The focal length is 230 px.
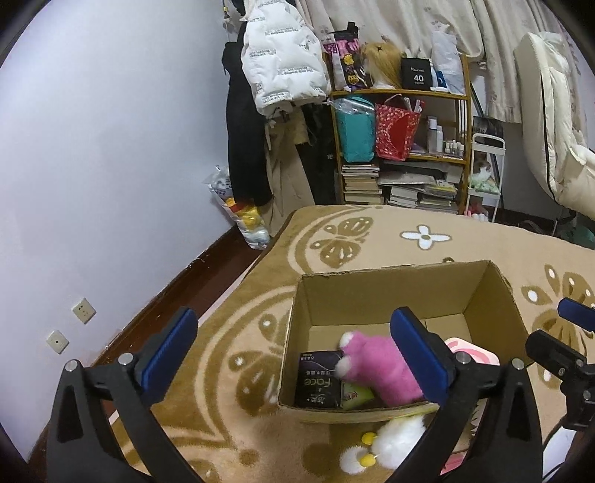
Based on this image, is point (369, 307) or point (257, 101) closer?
point (369, 307)

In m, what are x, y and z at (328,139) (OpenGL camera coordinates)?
(0.184, 0.561, -1.150)

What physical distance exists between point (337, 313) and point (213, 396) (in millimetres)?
206

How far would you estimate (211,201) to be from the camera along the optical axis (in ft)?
3.814

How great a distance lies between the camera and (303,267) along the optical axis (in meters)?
0.446

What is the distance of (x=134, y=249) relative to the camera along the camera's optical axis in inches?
32.30

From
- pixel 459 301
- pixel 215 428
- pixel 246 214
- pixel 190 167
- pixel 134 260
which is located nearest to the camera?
pixel 215 428

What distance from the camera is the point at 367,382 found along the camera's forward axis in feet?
0.583

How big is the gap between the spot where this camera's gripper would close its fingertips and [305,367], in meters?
0.127

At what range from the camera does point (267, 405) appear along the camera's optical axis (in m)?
0.229

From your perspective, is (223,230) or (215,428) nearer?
(215,428)

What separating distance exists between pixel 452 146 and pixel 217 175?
47.79 inches

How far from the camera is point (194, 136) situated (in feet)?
3.177

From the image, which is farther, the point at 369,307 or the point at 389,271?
the point at 369,307

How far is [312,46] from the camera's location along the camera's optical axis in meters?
0.694

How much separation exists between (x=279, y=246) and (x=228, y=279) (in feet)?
2.411

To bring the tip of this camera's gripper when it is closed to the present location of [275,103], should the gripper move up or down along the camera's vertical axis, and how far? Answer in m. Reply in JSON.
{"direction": "up", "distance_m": 0.533}

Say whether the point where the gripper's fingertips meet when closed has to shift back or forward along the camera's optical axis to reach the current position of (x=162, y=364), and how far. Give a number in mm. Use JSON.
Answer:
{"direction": "back", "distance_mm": 65}

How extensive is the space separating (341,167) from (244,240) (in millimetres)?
727

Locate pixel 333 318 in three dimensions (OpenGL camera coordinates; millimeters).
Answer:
(52, -101, -291)

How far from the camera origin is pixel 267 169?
1067 millimetres

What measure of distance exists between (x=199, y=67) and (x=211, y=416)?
53.55 inches

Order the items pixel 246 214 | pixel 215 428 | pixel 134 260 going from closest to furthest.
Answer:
pixel 215 428 < pixel 134 260 < pixel 246 214

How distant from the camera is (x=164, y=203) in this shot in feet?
3.019

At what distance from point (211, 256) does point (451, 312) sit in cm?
117.5

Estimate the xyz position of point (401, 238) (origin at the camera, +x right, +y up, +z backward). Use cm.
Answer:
(22.7, 0.8, -44.7)

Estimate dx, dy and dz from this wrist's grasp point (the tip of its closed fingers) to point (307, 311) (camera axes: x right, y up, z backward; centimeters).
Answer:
(1.6, -5.1, -14.6)
